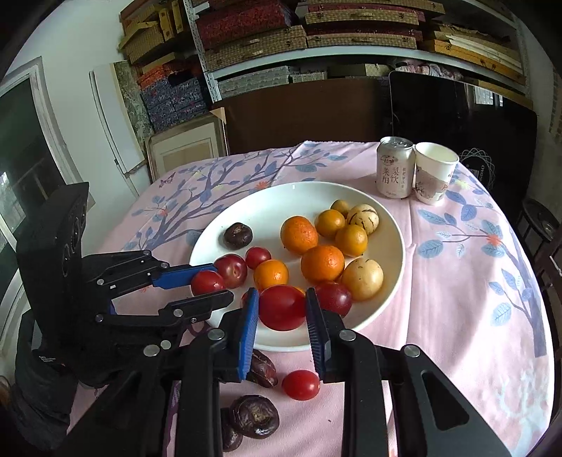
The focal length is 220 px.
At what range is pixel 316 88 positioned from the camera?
85.0 cm

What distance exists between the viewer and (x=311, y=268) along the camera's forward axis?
8.23 inches

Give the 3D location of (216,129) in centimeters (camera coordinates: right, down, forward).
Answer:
(-36.4, -61.1, 105.1)

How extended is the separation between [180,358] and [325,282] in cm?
15.7

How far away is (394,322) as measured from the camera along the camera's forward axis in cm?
18.5

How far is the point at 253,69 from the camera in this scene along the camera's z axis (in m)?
0.877

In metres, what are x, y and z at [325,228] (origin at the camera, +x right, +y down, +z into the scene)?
(0.052, -0.014, 0.258)

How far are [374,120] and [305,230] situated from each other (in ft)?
3.103

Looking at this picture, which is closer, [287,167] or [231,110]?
[287,167]

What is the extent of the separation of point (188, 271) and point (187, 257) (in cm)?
15.1

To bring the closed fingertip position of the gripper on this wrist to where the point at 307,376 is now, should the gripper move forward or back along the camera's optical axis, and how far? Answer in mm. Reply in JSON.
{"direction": "forward", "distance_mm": 22}

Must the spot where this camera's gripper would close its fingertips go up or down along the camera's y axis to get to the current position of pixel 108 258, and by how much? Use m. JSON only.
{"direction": "up", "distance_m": 0.019}

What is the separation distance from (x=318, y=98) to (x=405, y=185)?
0.835 metres

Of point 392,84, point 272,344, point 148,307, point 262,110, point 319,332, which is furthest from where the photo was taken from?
point 262,110

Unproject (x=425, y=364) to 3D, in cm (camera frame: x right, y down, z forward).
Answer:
(5.1, 4.4, 5.5)

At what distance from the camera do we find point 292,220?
9.75 inches

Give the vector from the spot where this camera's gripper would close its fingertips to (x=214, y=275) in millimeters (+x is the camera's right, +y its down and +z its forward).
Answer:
(-59, -7, 46)

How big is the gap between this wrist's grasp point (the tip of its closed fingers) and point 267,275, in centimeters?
9.0

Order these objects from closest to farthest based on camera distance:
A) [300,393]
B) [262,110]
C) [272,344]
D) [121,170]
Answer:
[300,393] → [272,344] → [262,110] → [121,170]

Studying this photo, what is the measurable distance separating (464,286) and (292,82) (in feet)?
3.786

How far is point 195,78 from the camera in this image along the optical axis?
0.967 metres

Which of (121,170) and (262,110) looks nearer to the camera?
(262,110)

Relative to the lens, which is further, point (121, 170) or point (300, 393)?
point (121, 170)

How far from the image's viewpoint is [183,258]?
1.024 ft

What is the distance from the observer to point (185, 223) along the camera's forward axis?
380 mm

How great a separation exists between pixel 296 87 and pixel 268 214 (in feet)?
2.923

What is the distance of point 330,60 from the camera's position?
83.4 cm
